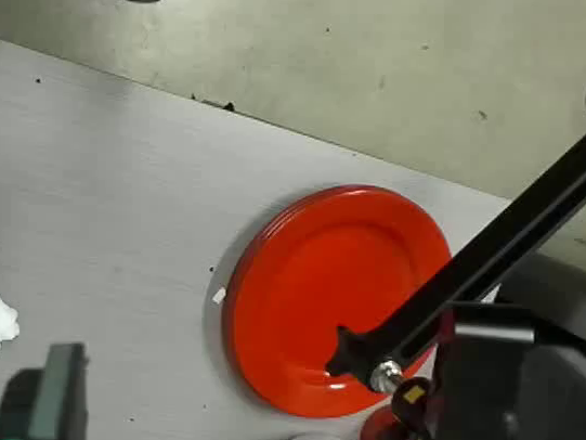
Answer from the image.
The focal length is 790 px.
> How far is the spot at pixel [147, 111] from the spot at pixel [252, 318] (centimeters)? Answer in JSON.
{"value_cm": 21.7}
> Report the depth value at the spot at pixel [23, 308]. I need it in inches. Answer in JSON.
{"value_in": 26.1}
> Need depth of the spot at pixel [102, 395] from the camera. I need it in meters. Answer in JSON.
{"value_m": 0.715}
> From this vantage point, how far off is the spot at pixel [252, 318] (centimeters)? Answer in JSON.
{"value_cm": 74.7}
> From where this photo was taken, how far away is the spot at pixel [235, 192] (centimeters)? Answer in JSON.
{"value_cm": 72.4}
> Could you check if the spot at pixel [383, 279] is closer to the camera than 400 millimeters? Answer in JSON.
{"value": false}
